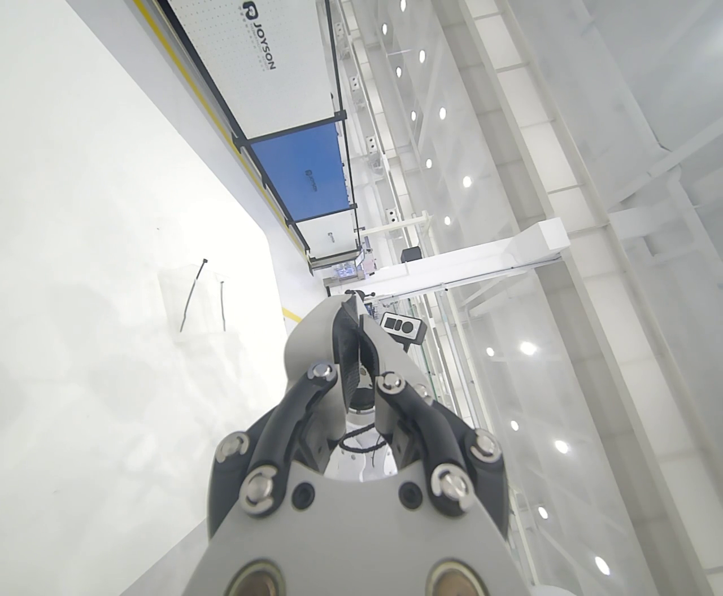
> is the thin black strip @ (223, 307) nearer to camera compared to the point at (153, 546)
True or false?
false
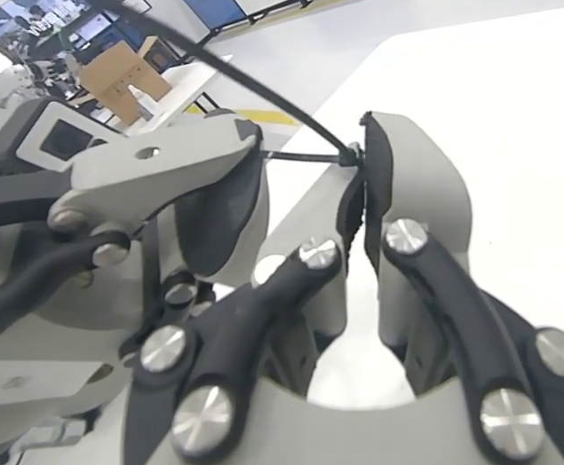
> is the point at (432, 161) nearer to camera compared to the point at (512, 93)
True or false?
true
